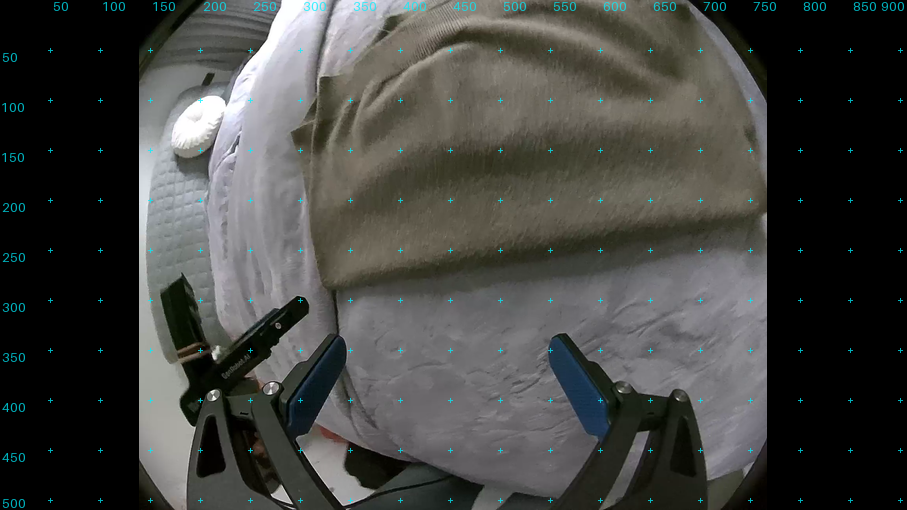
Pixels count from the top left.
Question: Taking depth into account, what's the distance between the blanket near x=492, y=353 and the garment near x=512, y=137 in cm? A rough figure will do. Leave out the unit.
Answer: 14

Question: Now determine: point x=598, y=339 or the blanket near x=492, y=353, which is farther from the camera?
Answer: blanket near x=492, y=353

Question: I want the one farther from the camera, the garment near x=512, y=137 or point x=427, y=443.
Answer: point x=427, y=443

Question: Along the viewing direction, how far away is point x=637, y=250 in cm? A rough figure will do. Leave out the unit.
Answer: 10

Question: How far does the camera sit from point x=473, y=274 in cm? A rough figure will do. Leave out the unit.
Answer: 16

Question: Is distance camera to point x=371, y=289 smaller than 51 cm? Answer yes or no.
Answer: yes

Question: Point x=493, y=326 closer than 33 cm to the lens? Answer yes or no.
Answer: yes

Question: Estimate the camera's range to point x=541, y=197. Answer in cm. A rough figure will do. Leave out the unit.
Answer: 13

